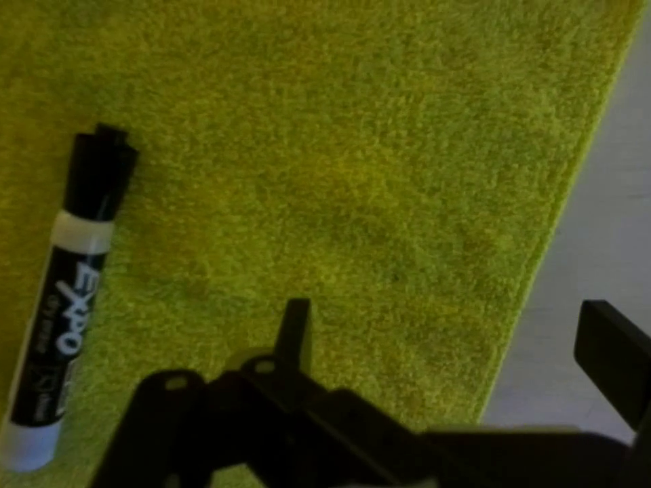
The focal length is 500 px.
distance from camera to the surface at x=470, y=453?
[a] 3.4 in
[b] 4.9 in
a
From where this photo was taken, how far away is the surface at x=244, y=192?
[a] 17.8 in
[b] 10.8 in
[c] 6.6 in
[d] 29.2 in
c
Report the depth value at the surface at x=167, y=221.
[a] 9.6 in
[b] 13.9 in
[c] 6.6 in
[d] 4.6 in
c
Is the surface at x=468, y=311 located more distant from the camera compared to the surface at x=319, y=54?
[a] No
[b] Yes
b
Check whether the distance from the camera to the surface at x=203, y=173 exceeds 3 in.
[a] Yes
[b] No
a
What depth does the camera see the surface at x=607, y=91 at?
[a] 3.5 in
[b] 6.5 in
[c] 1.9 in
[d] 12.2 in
b
